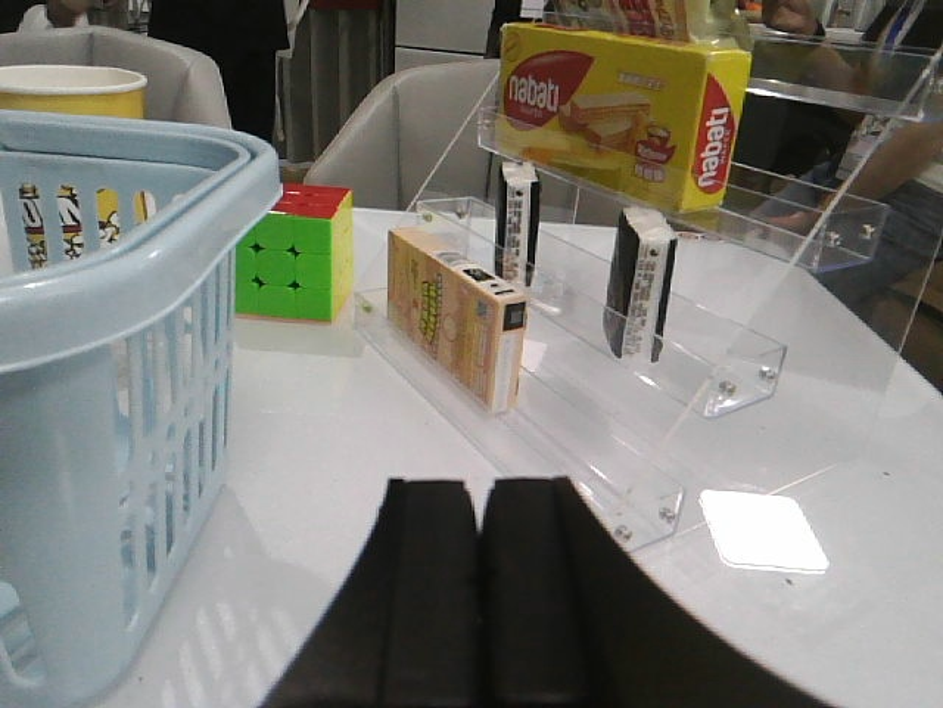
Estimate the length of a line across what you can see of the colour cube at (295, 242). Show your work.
Actual size ~ 11.4 cm
Endpoints: (291, 317), (299, 184)
Apparent size = sqrt((299 - 291)**2 + (317 - 184)**2) = 133 px
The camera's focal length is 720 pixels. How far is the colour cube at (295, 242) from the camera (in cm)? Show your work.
Distance from the camera = focal length * actual size / apparent size = 720 * 11.4 / 133 = 61.7 cm
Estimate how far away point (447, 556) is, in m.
0.09
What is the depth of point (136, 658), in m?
0.30
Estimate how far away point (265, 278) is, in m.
0.58
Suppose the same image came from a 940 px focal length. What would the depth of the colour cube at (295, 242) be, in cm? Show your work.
Distance from the camera = focal length * actual size / apparent size = 940 * 11.4 / 133 = 80.6 cm
